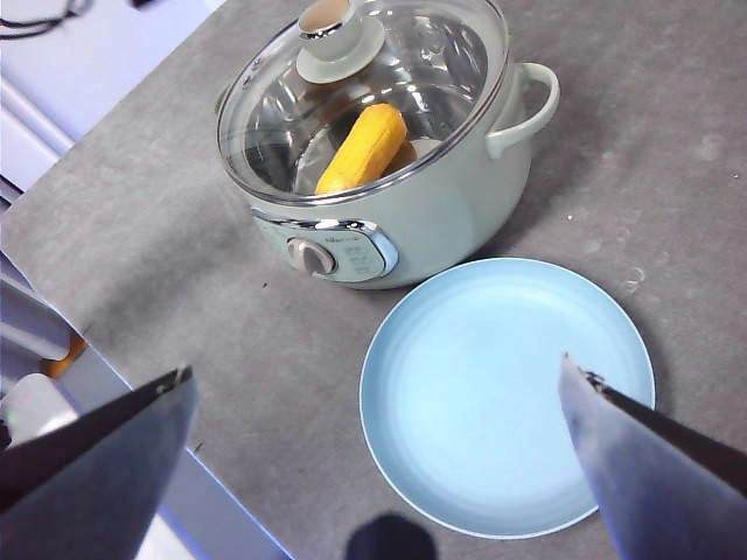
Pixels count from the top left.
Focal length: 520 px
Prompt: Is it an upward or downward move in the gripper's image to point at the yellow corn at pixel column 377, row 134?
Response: Up

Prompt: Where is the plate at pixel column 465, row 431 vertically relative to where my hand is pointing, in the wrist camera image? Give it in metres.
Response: Down: 0.163 meters

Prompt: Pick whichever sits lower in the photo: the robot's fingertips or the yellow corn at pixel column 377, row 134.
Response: The robot's fingertips

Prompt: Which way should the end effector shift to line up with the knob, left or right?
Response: Left

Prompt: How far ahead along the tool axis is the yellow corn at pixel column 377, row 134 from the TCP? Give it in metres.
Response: Around 0.346 meters

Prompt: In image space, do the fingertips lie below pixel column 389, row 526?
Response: No

